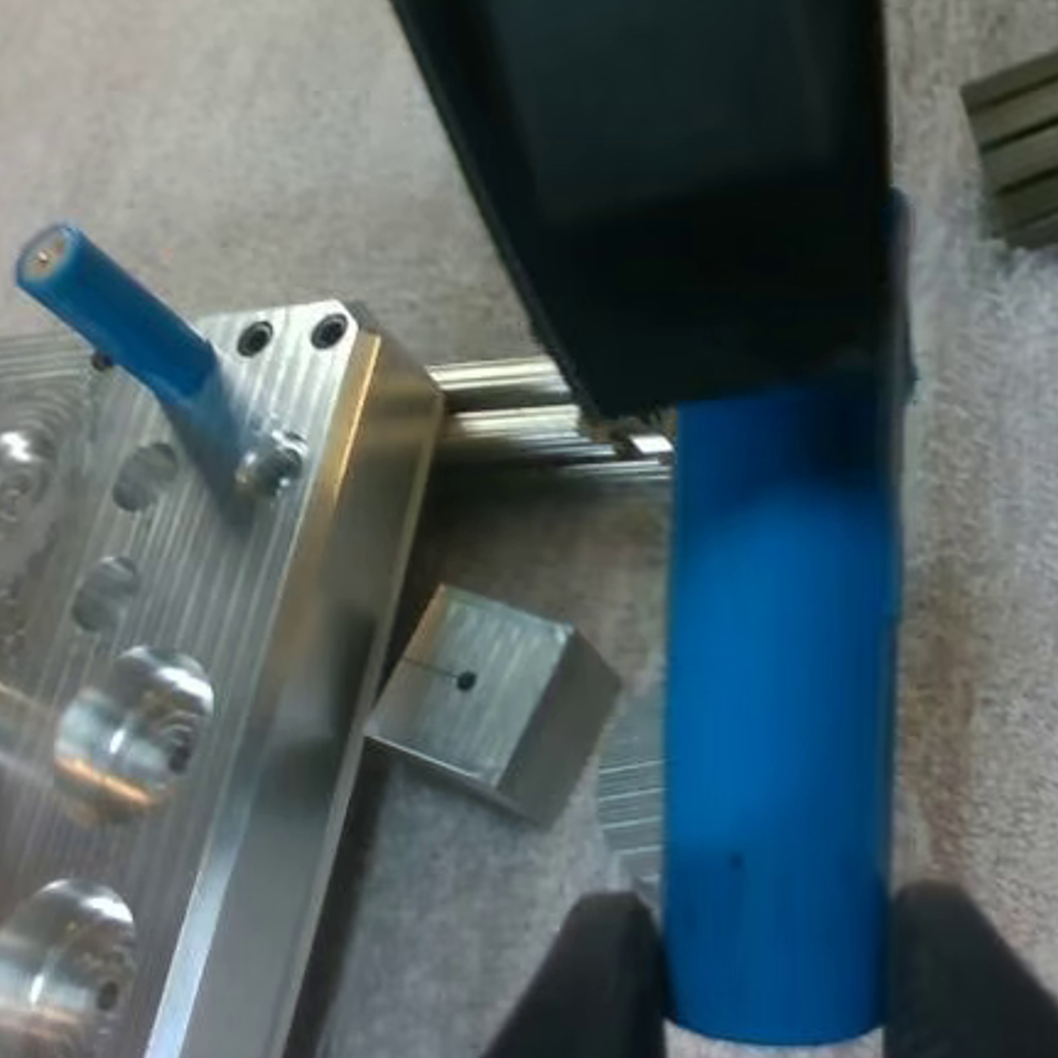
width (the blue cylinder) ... 1.5 centimeters.
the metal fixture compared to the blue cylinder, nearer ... The blue cylinder.
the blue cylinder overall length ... 4.3 centimeters.
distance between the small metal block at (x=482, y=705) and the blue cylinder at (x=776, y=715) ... 24.3 centimeters.
